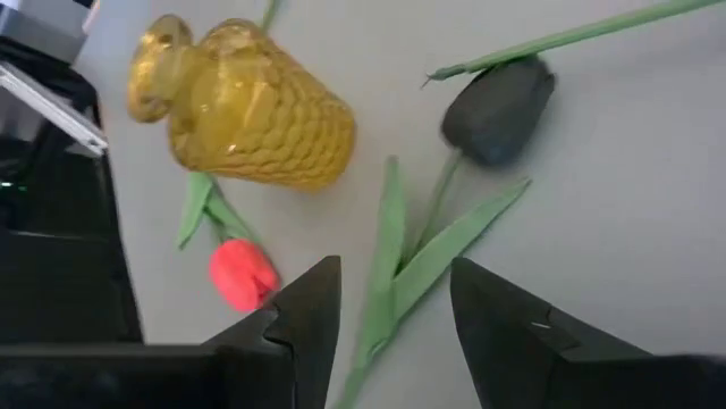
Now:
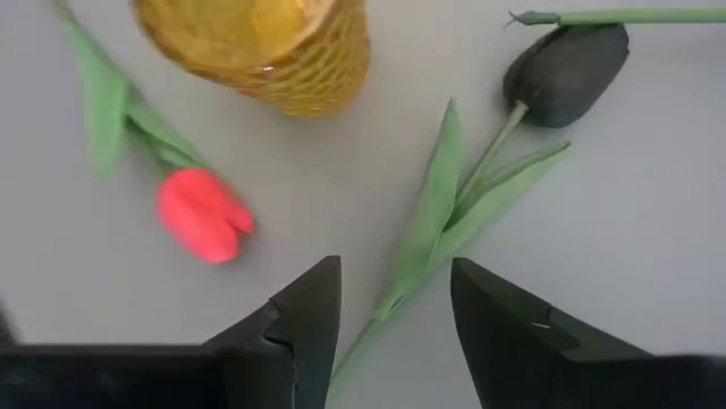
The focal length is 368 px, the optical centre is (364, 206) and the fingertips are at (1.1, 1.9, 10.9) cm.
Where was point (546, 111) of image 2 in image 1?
[481, 150]
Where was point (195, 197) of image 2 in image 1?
[231, 259]
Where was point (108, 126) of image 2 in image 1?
[193, 215]
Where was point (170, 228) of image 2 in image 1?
[215, 283]
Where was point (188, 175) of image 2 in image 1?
[231, 244]
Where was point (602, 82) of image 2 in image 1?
[532, 112]
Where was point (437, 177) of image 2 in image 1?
[386, 227]
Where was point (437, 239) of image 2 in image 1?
[391, 286]
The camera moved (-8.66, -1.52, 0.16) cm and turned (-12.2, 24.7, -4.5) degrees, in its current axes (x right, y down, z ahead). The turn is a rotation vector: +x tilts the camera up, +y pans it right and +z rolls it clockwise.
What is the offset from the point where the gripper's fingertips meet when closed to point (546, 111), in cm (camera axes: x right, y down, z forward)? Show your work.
Same point in image 1: (481, 150)
Lens distortion: small
Without the rotation = (481, 150) rotated by (12.2, -24.7, 4.5) degrees = (327, 73)
Disparity in x = 327 - 546 = -219 px
Pixels from centre = 327 - 364 = -37 px
Depth = (focal length * move right - pixels from centre * move ahead) / disparity = (368 * (-8.66) - (-37) * 0.16) / (-219) = (-3186.88 - (-5.92)) / (-219) = -3180.96 / (-219) = 14.5 cm
Right of the camera = (x - centre x) * depth / focal length = (546 - 364) * 14.5 / 368 = 7.2 cm
Down from the camera = (y - centre y) * depth / focal length = (111 - 206) * 14.5 / 368 = -3.7 cm
Offset = (right, down, depth) - fingertips = (7.2, -3.7, 14.5) - (1.1, 1.9, 10.9) = (6.1, -5.6, 3.6) cm
Between the fingers? no
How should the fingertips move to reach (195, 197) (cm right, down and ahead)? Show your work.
Same point in image 1: (231, 259)
Lens distortion: small
Without the rotation = (231, 259) rotated by (12.2, -24.7, 4.5) degrees = (1, 162)
Disparity in x = 1 - 195 = -194 px
Pixels from centre = 1 - 364 = -363 px
Depth = (focal length * move right - pixels from centre * move ahead) / disparity = (368 * (-8.66) - (-363) * 0.16) / (-194) = (-3186.88 - (-58.08)) / (-194) = -3128.8 / (-194) = 16.1 cm
Right of the camera = (x - centre x) * depth / focal length = (195 - 364) * 16.1 / 368 = -7.4 cm
Down from the camera = (y - centre y) * depth / focal length = (197 - 206) * 16.1 / 368 = -0.4 cm
Offset = (right, down, depth) - fingertips = (-7.4, -0.4, 16.1) - (1.1, 1.9, 10.9) = (-8.5, -2.3, 5.2) cm
Between the fingers? no
